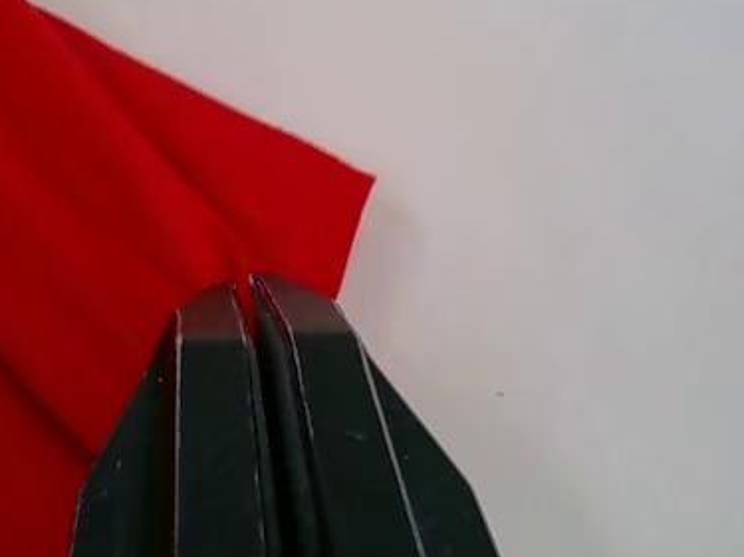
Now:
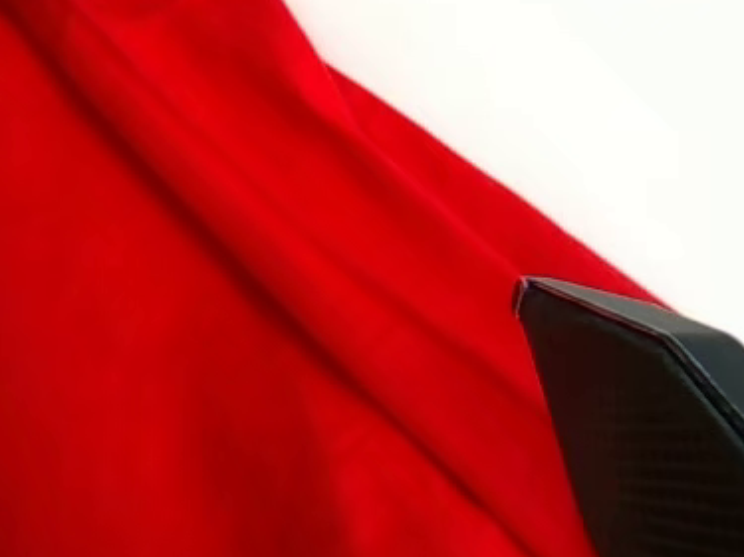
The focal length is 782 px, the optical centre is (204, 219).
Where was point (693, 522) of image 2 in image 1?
on the gripper
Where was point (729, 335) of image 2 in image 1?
on the gripper
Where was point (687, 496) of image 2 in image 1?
on the gripper
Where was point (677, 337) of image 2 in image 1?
on the gripper
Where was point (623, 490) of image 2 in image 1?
on the gripper
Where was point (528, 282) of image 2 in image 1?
on the gripper
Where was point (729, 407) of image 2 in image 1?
on the gripper
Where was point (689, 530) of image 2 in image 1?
on the gripper
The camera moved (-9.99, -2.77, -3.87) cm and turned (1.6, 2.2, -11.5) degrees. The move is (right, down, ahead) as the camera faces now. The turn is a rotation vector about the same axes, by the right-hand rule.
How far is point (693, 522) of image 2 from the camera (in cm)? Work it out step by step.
Match in image 1: it moves with the camera, so can't triangulate
Estimated depth ≈ 6.6 cm
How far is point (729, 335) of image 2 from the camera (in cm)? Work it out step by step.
Match in image 1: it moves with the camera, so can't triangulate
Estimated depth ≈ 7.2 cm
